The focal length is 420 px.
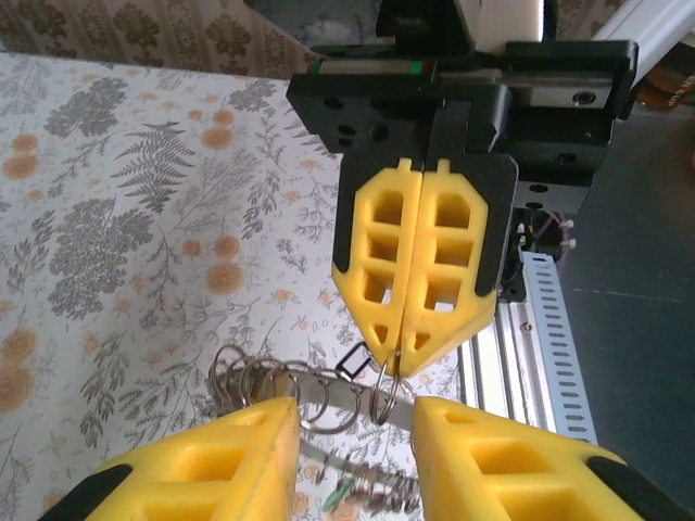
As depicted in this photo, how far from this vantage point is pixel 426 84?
0.125 meters

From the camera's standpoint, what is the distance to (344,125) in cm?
14.8

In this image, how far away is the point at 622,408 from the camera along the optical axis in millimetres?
430

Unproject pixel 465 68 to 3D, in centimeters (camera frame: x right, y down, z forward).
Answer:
(3.5, -5.8, 12.7)

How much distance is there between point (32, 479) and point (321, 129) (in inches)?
15.75

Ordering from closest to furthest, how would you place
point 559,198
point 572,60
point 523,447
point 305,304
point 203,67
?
point 523,447, point 572,60, point 559,198, point 305,304, point 203,67

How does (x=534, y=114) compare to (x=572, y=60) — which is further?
(x=534, y=114)

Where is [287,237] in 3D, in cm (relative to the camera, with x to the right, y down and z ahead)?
(-7.5, -2.8, 50.0)

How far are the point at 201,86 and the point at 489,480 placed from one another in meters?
0.680

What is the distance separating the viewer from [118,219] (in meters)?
0.492

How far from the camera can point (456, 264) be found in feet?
0.426

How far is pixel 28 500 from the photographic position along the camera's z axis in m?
0.346

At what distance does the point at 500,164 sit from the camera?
11.5 centimetres

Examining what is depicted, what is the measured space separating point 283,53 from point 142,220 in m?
0.366

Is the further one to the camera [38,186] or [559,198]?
[38,186]

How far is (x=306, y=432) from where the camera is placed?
0.392m

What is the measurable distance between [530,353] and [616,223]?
241mm

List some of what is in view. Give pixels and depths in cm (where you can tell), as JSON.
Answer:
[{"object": "green tag", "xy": [337, 495], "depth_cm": 36.7}, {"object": "keyring", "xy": [285, 386]}]
